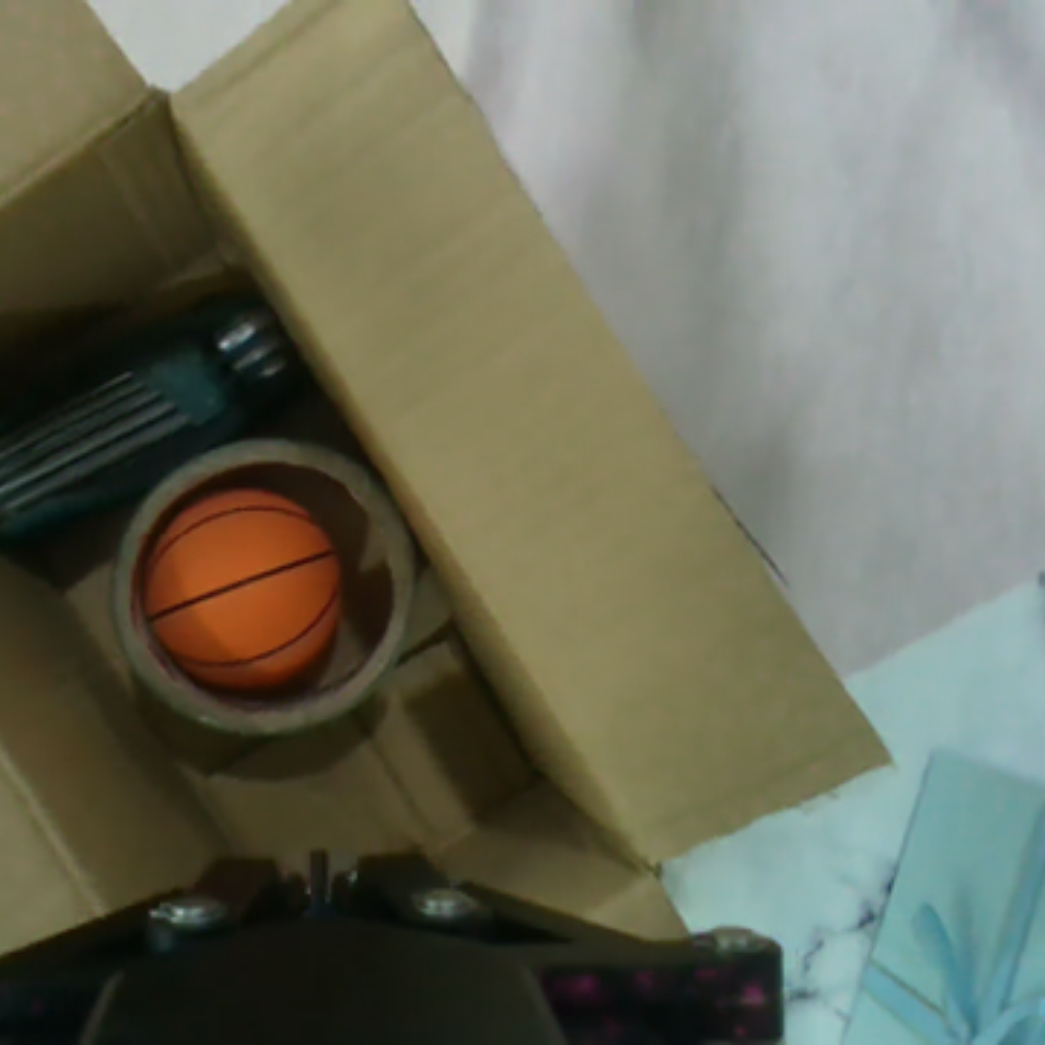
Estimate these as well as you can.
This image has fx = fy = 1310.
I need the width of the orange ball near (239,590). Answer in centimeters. 5.6
